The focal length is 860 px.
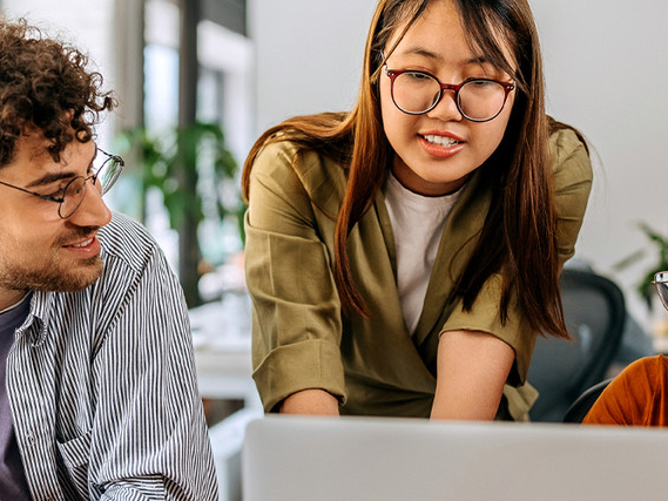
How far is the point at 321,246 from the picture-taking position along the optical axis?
140cm

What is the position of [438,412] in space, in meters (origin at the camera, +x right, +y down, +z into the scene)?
(0.16, 0.25, 1.31)

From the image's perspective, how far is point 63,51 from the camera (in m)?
1.32

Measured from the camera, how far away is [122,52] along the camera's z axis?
4.37m

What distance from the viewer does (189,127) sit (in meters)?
4.19

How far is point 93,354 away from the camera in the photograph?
1.30 meters

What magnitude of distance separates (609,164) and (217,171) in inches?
75.5

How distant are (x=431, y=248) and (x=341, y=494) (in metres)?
0.84

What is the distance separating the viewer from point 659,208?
3.08m

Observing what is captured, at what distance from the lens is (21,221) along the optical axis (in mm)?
1231

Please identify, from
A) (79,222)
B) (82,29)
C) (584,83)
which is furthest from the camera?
(82,29)

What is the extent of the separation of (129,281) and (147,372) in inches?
5.8

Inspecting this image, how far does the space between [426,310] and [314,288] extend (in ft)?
0.66

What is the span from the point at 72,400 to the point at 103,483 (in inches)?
5.5

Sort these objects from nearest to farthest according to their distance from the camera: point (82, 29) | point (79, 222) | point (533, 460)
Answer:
point (533, 460), point (79, 222), point (82, 29)

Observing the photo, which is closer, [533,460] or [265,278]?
[533,460]

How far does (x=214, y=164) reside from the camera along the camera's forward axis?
162 inches

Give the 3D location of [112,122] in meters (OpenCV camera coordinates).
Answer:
(-1.12, -0.64, 4.33)

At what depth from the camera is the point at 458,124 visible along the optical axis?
126cm

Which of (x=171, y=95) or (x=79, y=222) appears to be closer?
(x=79, y=222)

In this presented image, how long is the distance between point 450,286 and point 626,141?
176 cm

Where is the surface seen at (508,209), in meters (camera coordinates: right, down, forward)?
(0.27, -0.06, 1.35)

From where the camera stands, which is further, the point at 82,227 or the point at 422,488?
the point at 82,227
